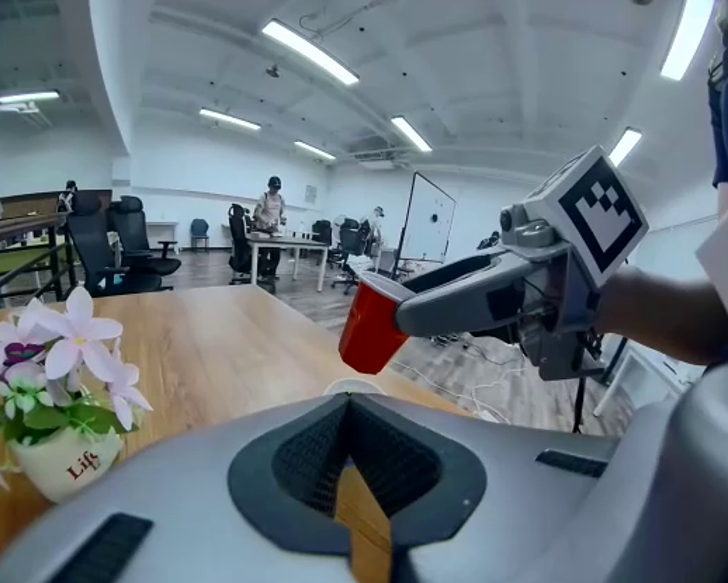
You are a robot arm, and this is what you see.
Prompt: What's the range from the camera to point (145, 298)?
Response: roughly 17.6 in

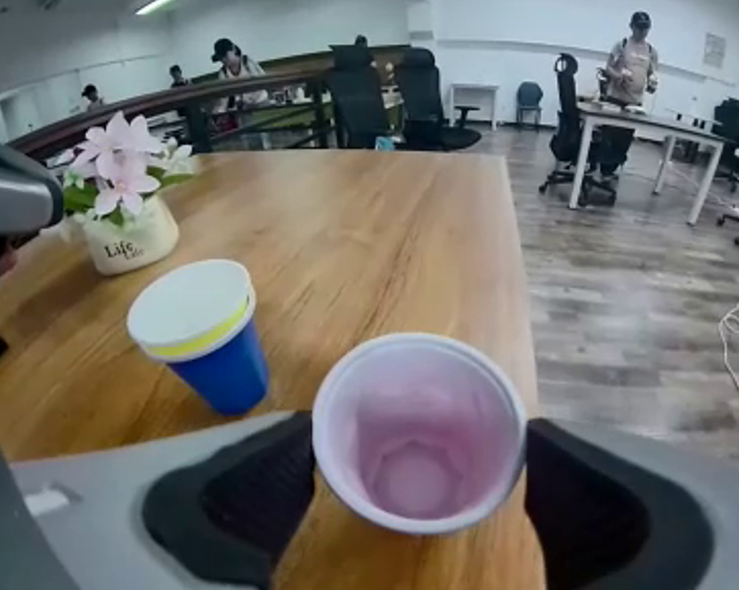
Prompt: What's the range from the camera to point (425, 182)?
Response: roughly 21.5 in

